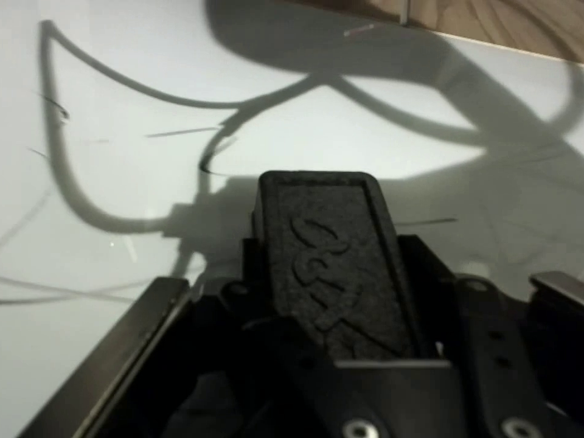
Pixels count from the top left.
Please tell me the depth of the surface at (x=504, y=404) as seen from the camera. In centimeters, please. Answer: 7.8 centimeters
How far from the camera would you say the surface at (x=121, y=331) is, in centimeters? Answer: 10.1 centimeters
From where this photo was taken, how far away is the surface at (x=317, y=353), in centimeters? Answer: 9.1 centimeters
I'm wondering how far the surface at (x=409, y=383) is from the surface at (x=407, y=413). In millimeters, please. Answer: 9 millimeters
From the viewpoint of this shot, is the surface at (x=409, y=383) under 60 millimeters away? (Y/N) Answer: N
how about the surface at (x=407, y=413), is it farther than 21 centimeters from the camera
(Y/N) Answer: N
